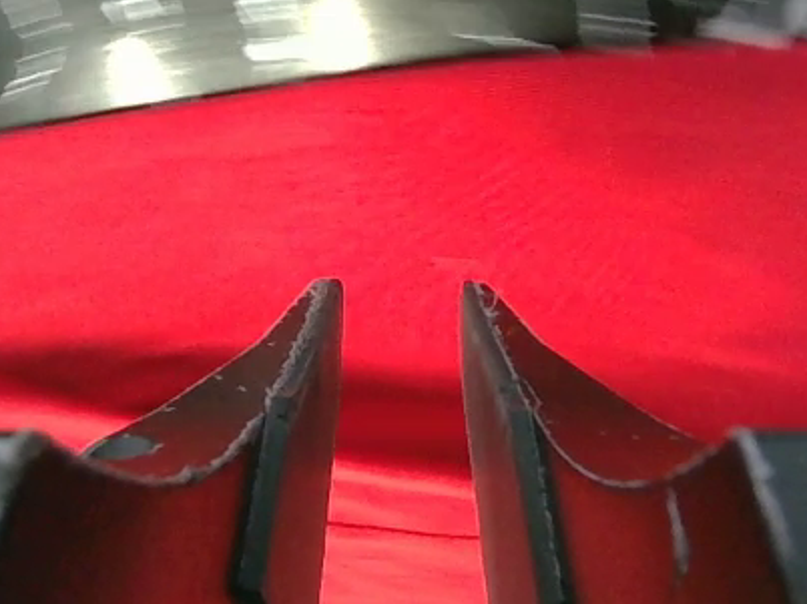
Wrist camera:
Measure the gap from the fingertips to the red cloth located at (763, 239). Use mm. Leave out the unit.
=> 84
